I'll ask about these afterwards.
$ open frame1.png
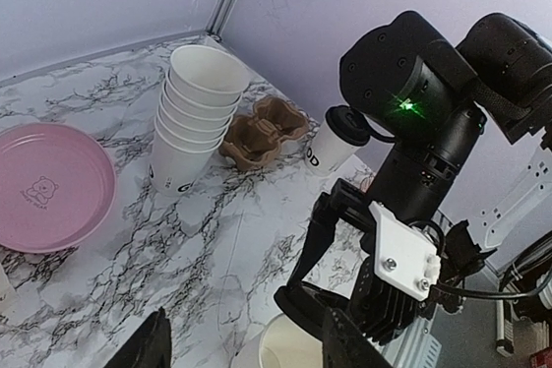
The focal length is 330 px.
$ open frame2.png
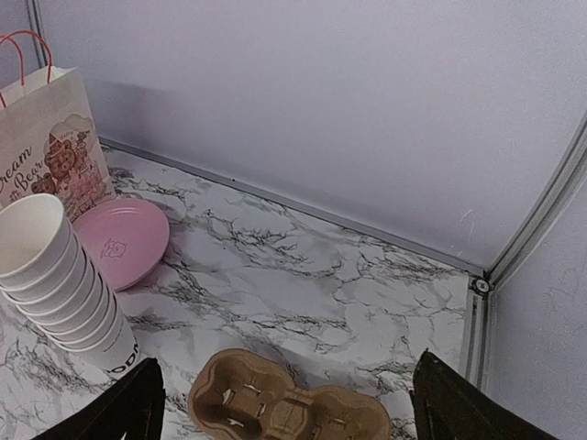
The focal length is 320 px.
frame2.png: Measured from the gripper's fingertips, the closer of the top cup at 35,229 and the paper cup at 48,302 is the paper cup.
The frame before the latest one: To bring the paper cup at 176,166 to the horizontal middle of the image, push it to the right.
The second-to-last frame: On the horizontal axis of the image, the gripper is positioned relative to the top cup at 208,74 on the right.
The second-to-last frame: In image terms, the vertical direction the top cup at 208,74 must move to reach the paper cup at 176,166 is down.
